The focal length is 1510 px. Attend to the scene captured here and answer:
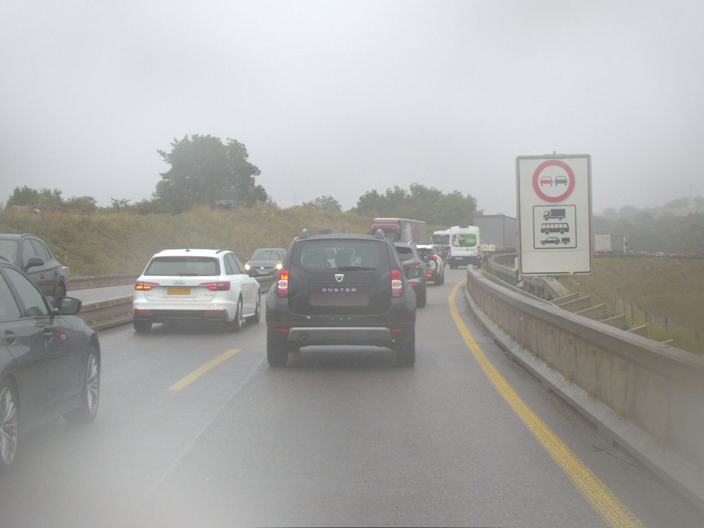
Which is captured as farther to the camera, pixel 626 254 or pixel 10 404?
pixel 626 254

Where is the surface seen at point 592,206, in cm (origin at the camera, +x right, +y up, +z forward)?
(402, 96, 2514)

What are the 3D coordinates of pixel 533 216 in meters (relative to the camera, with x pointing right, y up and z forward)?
(3.04, 0.80, 25.21)

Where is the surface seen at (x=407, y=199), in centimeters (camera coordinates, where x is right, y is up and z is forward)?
(94, 108, 2545)

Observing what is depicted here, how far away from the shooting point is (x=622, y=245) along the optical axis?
2509 cm

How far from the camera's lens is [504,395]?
993 inches

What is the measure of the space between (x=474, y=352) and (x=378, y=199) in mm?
3031

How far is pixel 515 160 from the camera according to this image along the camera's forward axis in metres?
25.3

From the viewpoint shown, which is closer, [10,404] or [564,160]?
[10,404]

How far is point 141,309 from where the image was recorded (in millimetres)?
24489

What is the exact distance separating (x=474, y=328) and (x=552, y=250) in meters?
1.85

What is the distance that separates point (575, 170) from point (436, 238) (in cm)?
259

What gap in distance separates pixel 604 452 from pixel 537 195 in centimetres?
439

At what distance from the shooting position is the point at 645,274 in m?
25.0

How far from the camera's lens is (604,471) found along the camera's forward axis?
980 inches

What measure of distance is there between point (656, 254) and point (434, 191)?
3.82m

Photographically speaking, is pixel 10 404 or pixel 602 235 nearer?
pixel 10 404

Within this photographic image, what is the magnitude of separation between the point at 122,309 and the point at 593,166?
812 centimetres

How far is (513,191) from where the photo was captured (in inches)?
996

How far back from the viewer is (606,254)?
82.2 ft

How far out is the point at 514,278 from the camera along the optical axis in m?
25.3
